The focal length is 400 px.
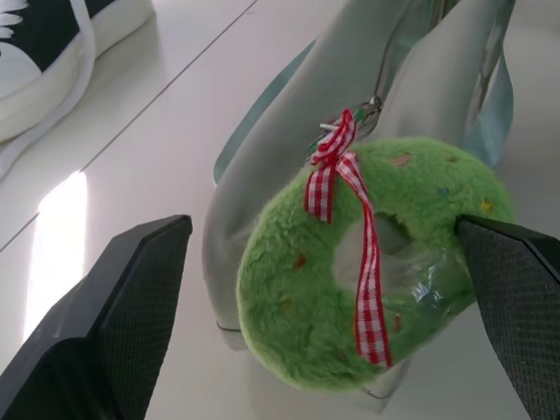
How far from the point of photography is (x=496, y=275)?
8.4 centimetres

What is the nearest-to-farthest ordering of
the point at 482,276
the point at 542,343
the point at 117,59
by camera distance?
the point at 542,343 → the point at 482,276 → the point at 117,59

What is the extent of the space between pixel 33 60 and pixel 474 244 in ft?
1.231

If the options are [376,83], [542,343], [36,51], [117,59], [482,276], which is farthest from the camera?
[117,59]

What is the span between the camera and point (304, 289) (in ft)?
0.341

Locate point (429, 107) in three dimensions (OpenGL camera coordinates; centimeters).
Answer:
(4.9, 3.4, -12.8)

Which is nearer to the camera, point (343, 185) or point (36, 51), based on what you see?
point (343, 185)

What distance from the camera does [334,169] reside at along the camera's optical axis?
0.099m

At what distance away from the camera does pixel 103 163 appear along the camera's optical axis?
33.0 cm

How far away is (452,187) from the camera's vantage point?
0.326 feet

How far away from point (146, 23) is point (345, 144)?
425 millimetres

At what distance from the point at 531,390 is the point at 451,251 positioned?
1.46 inches

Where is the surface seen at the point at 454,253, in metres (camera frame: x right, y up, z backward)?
(0.045, -0.011, -0.100)

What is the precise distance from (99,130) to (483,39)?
1.032 feet

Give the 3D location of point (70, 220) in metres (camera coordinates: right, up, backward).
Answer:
(-0.158, -0.008, -0.301)

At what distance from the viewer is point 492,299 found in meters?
0.085

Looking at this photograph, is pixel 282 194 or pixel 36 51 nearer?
pixel 282 194

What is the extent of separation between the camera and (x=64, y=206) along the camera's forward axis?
0.309 meters

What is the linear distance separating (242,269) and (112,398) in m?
0.048

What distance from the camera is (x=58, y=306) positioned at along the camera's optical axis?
0.211 feet

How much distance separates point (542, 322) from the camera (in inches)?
2.70

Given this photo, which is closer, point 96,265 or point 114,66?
point 96,265

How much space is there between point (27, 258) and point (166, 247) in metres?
0.256
